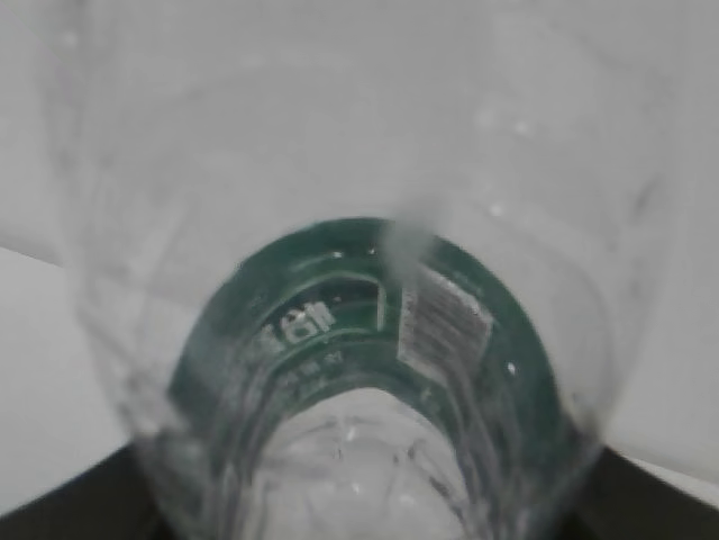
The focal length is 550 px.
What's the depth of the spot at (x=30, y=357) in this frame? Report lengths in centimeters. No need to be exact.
About 35cm from the camera.
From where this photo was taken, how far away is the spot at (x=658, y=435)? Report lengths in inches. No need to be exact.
Approximately 16in.
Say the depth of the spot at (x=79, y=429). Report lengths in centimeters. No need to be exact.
31cm or so.
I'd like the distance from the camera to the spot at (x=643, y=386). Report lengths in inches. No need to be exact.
Roughly 16in from the viewpoint.
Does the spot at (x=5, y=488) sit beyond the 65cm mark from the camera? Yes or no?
no
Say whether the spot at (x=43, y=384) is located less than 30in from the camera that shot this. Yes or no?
yes
